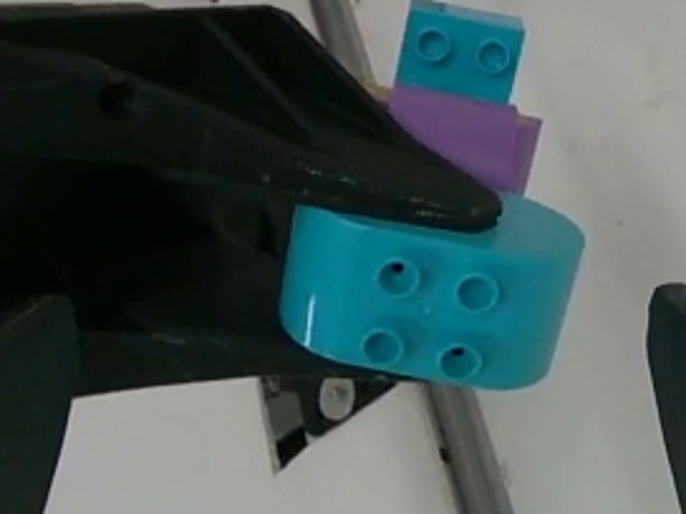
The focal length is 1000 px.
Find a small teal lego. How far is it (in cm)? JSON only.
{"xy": [409, 301], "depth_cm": 20.4}
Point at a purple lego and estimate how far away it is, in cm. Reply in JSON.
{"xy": [482, 137], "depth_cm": 24.2}
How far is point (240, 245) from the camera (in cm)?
25.7
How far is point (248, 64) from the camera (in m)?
0.22
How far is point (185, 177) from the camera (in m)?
0.20
